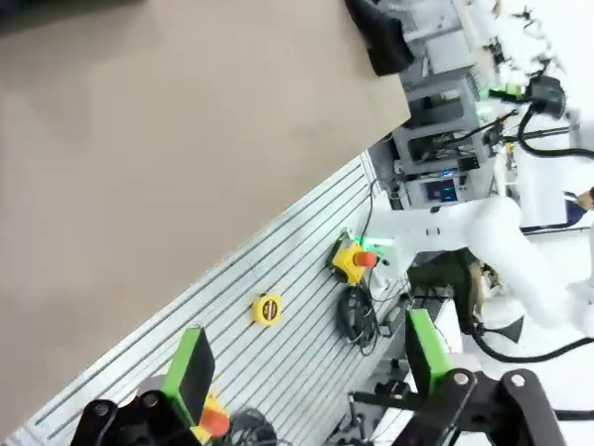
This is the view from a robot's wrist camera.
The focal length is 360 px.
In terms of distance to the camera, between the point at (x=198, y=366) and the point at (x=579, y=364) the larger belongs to the point at (x=579, y=364).
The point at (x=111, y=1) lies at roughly 0.350m from the camera.
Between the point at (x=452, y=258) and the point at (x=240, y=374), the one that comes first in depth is the point at (x=240, y=374).
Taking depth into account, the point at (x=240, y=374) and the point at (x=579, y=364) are 3.029m apart.
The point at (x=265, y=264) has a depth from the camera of 0.709m.
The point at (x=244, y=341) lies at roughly 0.655m from the camera.
